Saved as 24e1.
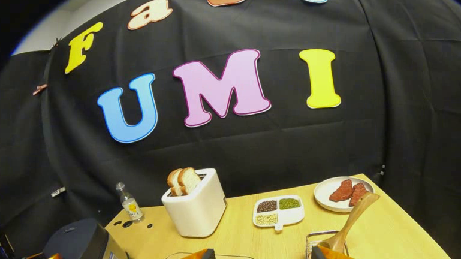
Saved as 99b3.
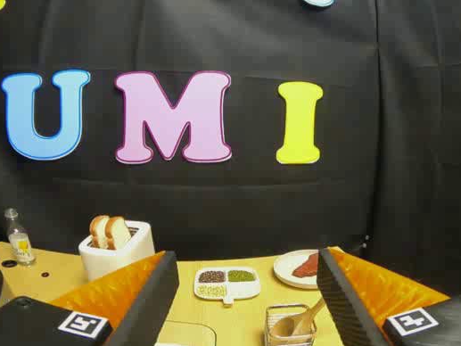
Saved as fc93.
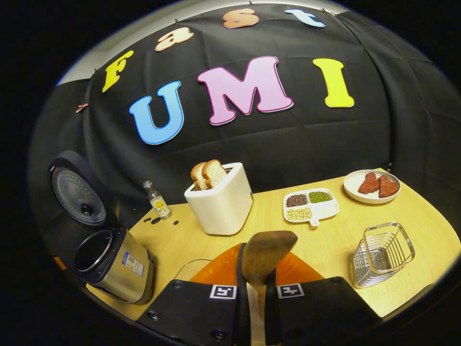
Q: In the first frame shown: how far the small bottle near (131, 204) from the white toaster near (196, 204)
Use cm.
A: 37.0 cm
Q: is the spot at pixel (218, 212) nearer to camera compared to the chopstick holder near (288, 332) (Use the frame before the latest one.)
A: no
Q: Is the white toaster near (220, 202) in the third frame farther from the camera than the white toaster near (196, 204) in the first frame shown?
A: no
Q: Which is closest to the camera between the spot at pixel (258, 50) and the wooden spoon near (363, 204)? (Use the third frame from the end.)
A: the wooden spoon near (363, 204)
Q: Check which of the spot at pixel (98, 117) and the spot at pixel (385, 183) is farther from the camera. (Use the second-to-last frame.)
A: the spot at pixel (385, 183)
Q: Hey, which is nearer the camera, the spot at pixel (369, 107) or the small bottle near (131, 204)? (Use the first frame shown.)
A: the small bottle near (131, 204)
